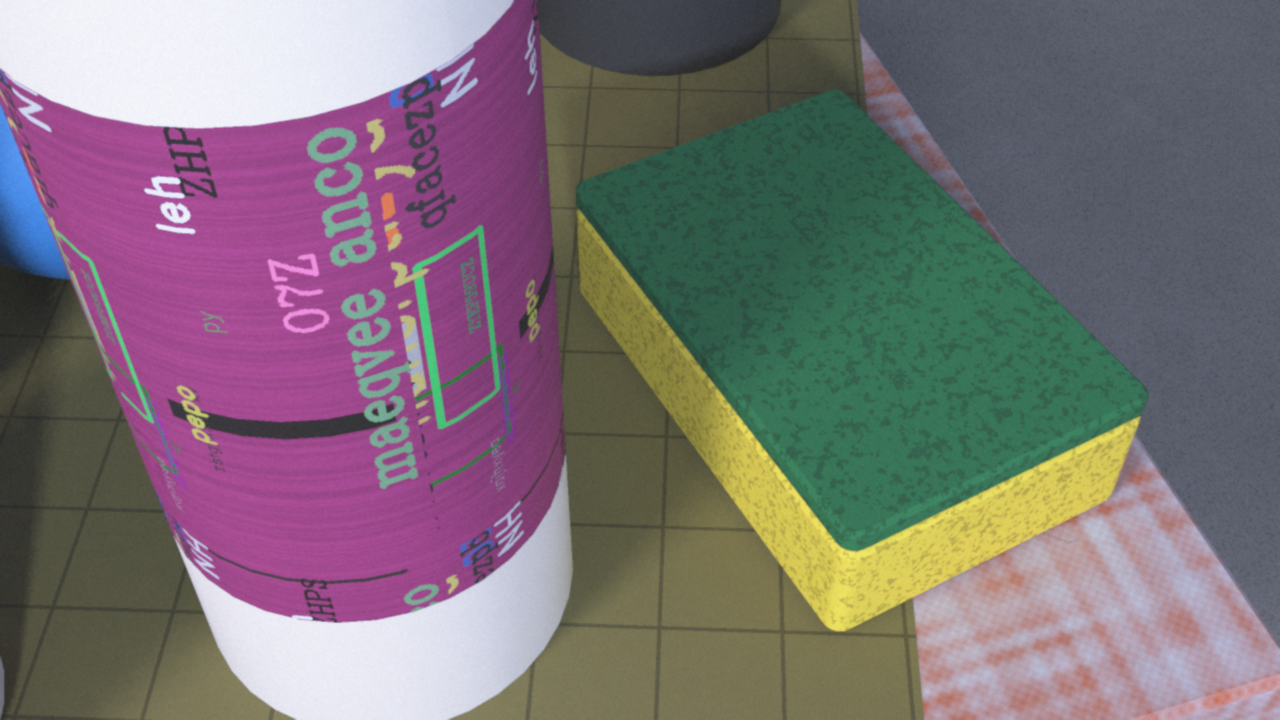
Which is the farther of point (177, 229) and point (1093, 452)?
point (1093, 452)

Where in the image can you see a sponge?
[852,353]

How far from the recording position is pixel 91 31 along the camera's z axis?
172mm

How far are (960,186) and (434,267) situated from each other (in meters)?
0.22

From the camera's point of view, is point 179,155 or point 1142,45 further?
point 1142,45

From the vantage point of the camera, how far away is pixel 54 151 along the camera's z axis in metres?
0.19

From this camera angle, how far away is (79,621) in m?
0.31

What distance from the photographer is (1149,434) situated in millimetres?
1150

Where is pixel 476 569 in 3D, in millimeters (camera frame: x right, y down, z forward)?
(-29, 37, 265)

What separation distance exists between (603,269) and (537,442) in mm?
94

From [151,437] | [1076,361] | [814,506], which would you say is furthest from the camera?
[1076,361]

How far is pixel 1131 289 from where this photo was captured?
4.111 ft

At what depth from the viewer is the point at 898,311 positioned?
31.9cm

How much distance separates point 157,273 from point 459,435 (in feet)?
0.18

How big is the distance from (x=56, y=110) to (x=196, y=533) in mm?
93

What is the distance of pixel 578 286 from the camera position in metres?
0.37

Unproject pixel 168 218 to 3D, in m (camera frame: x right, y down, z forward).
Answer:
(-0.060, -0.018, 0.193)

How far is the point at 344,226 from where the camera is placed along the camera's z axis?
0.645 feet
